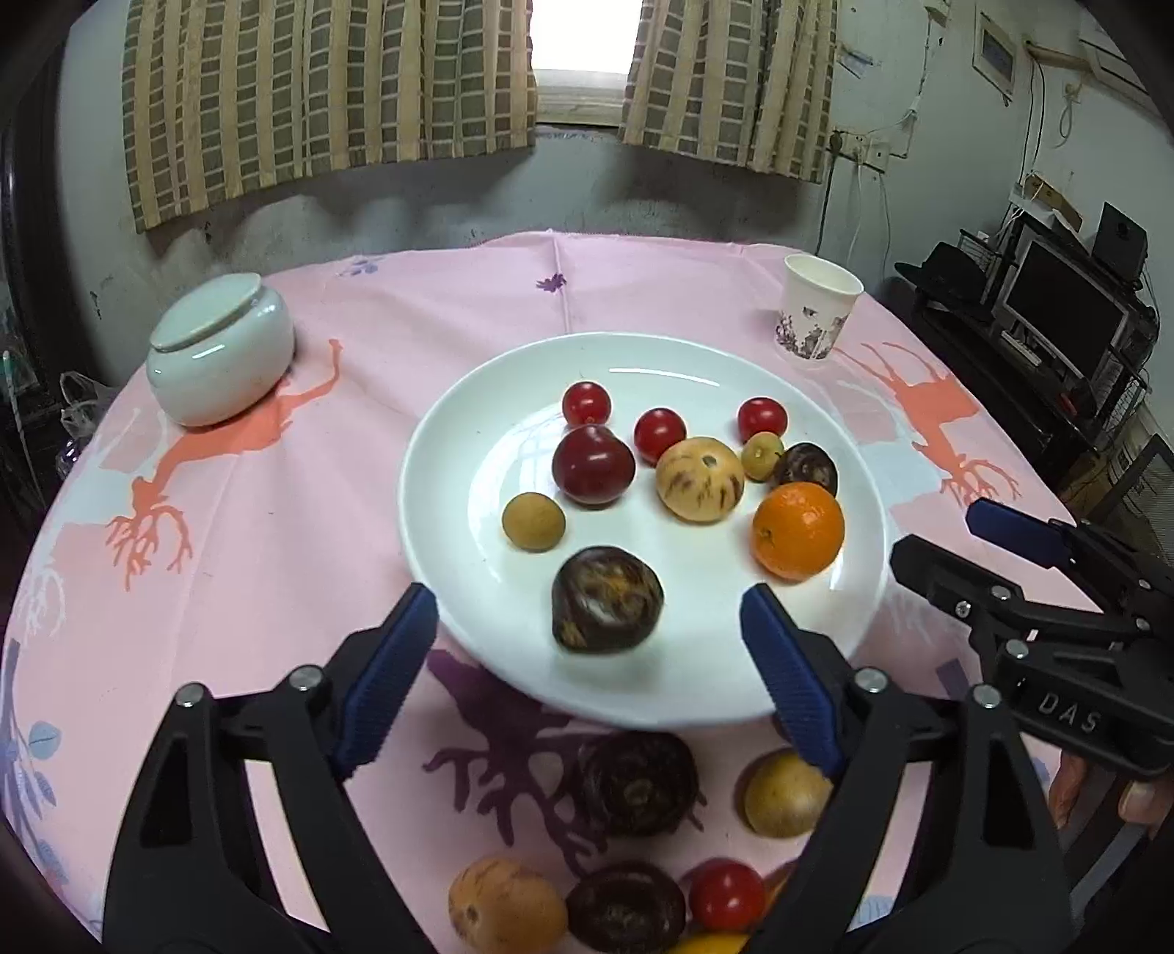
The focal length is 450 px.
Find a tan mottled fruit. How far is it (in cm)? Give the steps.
Pixel: (699, 478)
Opposite edges: (654, 480), (745, 480)
Span in pixels = 745 − 654 = 91 px
Real span ≈ 4.5 cm
Depth = focal length × real span / span in pixels = 450 × 4.5 / 91 = 22.3 cm
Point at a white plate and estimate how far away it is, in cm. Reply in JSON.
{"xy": [661, 368], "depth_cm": 30.5}
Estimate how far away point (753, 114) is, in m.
0.61
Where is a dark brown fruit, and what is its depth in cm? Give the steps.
Pixel: (606, 610)
Opposite edges: (551, 600), (663, 600)
Span in pixels = 663 − 551 = 112 px
Real span ≈ 4.5 cm
Depth = focal length × real span / span in pixels = 450 × 4.5 / 112 = 18.1 cm
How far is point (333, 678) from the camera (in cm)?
7.1
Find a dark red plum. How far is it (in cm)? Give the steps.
Pixel: (593, 465)
Opposite edges: (561, 439), (622, 494)
Span in pixels = √((622 − 561)² + (494 − 439)²) = 82 px
Real span ≈ 4.0 cm
Depth = focal length × real span / span in pixels = 450 × 4.0 / 82 = 22.0 cm
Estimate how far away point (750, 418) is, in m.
0.26
